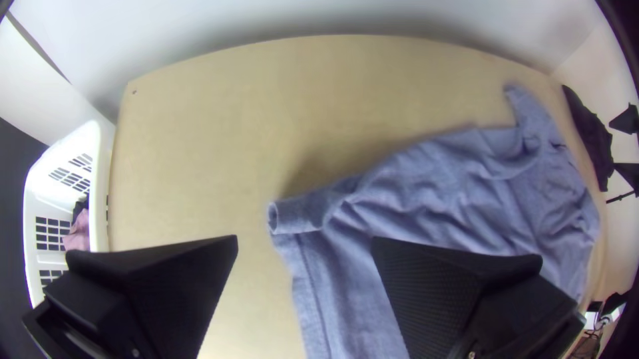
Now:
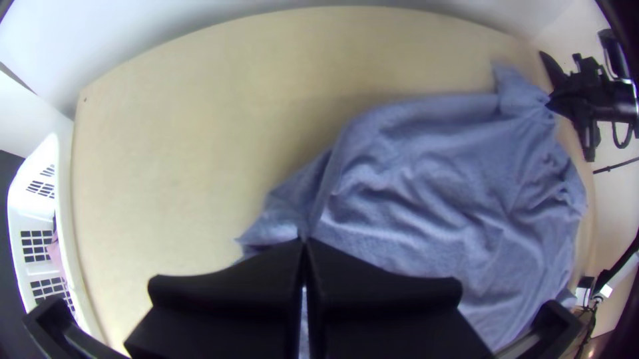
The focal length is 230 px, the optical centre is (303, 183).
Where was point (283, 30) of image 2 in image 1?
[353, 55]
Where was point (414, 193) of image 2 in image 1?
[465, 217]
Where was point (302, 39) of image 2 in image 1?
[371, 66]
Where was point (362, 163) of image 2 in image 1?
[427, 187]
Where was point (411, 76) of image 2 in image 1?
[462, 111]
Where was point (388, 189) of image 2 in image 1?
[445, 212]
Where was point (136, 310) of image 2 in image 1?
hidden
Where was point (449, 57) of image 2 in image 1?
[491, 94]
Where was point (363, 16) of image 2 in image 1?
[421, 50]
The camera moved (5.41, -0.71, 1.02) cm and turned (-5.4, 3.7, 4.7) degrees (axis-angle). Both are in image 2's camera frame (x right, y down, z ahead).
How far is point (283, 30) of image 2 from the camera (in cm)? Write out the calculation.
Match in image 1: (353, 55)
Lens distortion: too large to triangulate
Depth by eye ≈ 22.1 cm
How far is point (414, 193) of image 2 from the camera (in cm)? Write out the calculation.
Match in image 1: (465, 217)
Lens distortion: too large to triangulate
Depth by eye ≈ 19.6 cm
